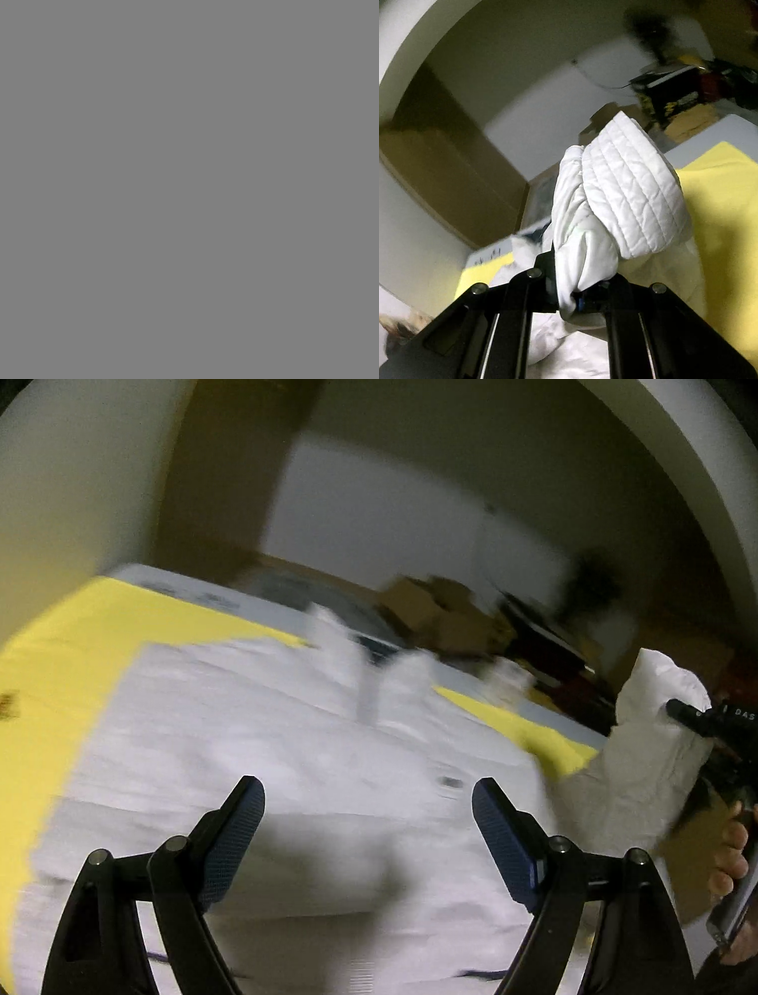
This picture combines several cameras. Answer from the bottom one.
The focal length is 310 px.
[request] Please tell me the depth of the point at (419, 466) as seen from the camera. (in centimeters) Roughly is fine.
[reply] Its depth is about 127 centimeters.
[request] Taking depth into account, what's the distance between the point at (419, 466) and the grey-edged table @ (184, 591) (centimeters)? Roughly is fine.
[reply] It's about 133 centimeters.
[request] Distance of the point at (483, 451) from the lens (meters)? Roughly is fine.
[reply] 1.19 meters, roughly.
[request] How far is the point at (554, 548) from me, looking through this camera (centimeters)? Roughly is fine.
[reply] The camera is 148 centimeters from the point at (554, 548).
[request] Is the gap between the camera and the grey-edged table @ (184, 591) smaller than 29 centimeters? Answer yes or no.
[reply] no
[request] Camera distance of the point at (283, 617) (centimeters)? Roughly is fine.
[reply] About 55 centimeters from the camera.
